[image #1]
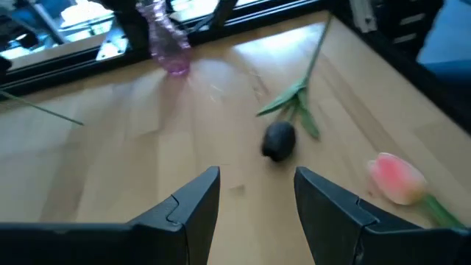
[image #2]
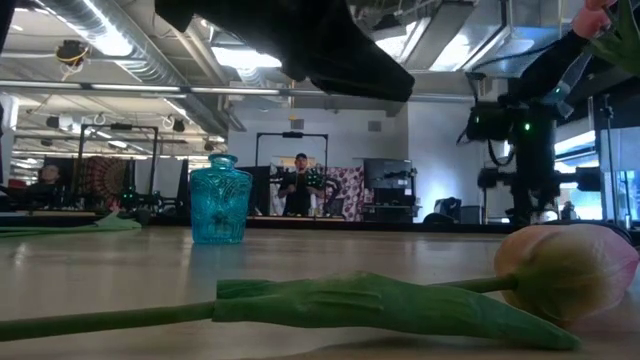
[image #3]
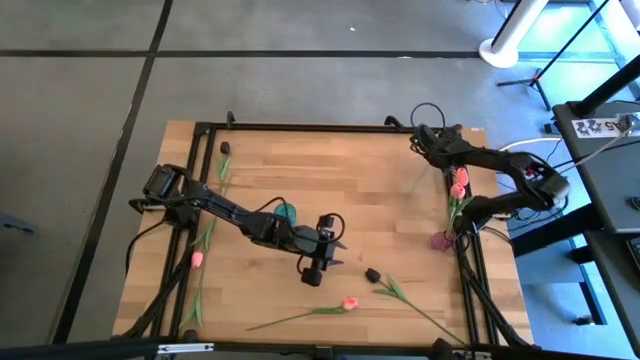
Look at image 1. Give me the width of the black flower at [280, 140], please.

3 cm

